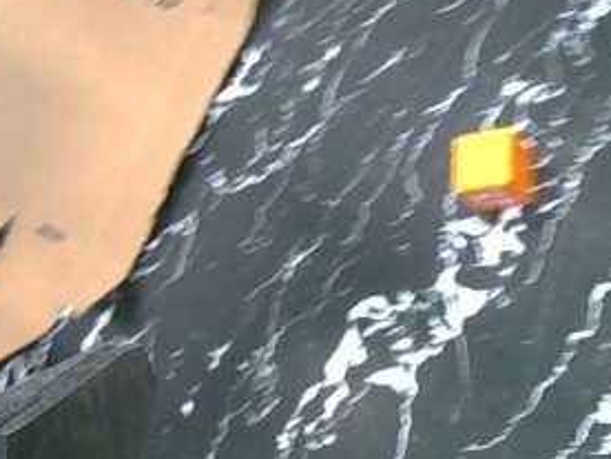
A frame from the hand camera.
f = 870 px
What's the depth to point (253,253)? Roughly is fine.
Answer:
Around 0.50 meters
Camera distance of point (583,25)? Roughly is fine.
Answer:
Around 0.42 meters
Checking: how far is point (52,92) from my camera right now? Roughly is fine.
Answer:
Around 0.67 meters
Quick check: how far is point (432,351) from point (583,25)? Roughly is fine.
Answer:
Around 0.18 meters
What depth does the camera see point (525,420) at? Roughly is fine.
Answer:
Around 0.38 meters
